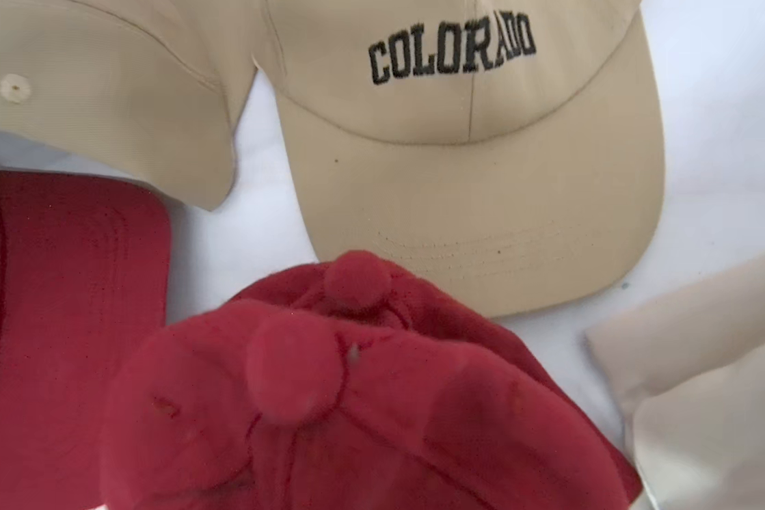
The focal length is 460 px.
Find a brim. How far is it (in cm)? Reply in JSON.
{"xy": [519, 218], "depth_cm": 19.7}
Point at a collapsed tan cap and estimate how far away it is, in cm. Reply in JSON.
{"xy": [451, 52], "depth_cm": 16.9}
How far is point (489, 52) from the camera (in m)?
0.17
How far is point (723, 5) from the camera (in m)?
0.21
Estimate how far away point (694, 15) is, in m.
0.22
